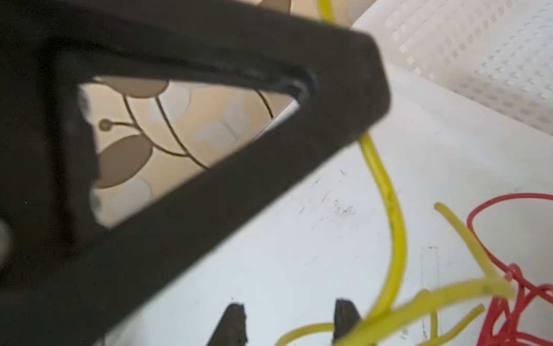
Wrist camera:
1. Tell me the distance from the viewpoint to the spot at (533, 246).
234 mm
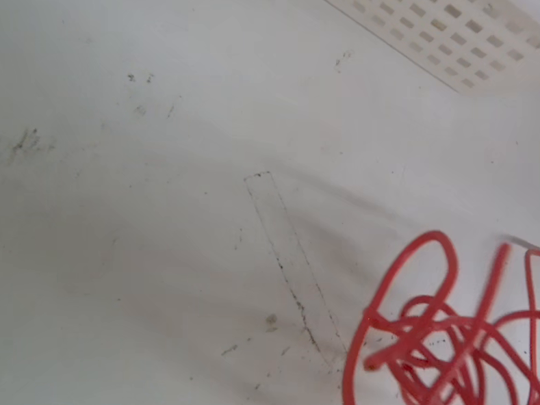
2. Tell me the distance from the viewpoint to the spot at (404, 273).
209 mm
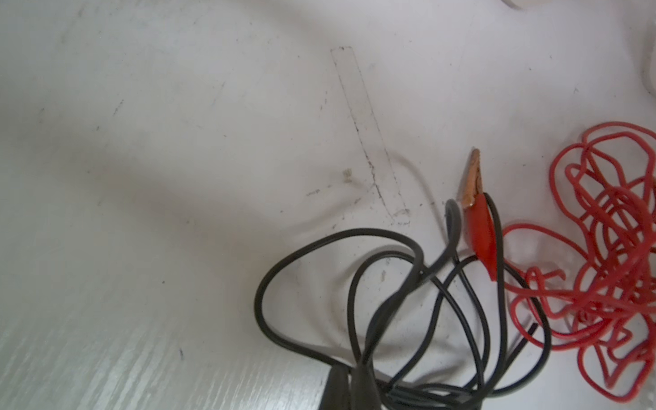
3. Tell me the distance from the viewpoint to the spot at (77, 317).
115 mm
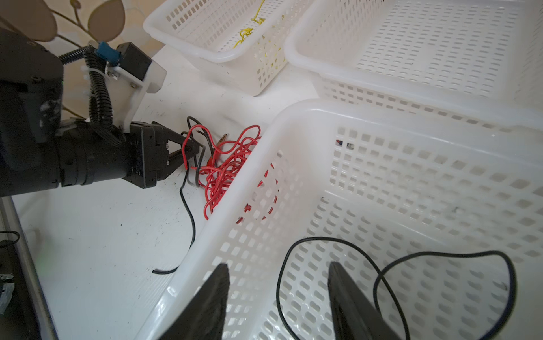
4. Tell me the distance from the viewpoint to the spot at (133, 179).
228 mm
